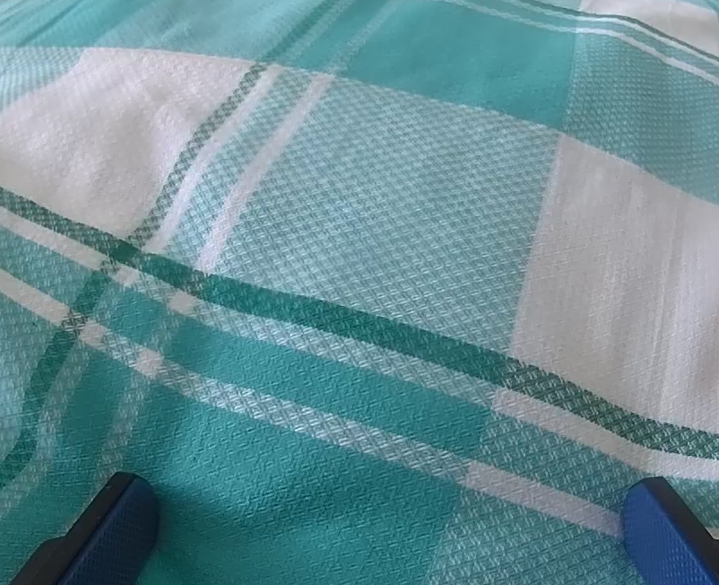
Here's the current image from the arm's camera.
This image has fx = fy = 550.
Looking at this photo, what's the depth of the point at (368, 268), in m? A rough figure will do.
~0.12 m.
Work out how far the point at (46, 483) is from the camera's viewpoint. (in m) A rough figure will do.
~0.09 m.
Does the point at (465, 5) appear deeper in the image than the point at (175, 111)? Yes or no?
Yes.
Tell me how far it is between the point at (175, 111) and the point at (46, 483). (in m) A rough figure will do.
~0.11 m.
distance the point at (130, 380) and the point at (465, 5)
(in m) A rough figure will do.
~0.18 m.
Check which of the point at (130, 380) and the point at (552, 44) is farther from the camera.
The point at (552, 44).
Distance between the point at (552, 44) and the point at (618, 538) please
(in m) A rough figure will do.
~0.16 m.
